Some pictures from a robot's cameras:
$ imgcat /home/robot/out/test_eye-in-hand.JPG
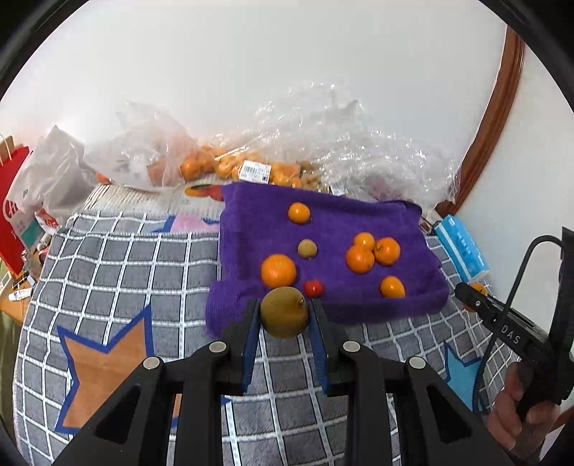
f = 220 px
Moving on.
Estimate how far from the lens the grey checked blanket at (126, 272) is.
21.5 centimeters.
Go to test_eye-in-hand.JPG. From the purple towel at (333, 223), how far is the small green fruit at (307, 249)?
10.5 centimeters.
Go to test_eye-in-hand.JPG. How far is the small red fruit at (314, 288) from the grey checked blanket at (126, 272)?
22.5 centimeters.
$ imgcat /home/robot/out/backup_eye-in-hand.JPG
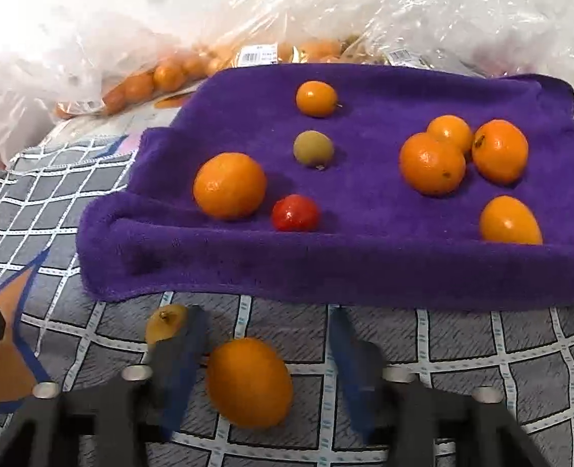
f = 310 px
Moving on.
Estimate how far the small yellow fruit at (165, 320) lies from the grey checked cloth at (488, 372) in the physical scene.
14.7 centimeters.
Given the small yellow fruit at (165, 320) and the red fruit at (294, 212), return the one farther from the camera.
The red fruit.
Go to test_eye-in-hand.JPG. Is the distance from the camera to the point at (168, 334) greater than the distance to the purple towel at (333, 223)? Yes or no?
No.
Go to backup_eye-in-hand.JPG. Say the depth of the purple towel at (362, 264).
12.3 centimeters.
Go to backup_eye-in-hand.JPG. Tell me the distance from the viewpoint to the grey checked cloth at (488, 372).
10.9 centimeters.
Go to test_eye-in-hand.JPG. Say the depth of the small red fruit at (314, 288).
24.1 centimeters.
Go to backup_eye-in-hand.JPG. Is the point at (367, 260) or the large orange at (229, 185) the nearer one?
The point at (367, 260).
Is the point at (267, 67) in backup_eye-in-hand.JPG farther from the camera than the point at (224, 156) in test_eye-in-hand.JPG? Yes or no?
No.
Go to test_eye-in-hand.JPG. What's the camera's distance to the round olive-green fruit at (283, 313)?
10.6 centimeters.
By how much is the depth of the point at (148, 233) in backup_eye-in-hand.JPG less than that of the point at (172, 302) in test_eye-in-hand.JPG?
7.5 centimeters.
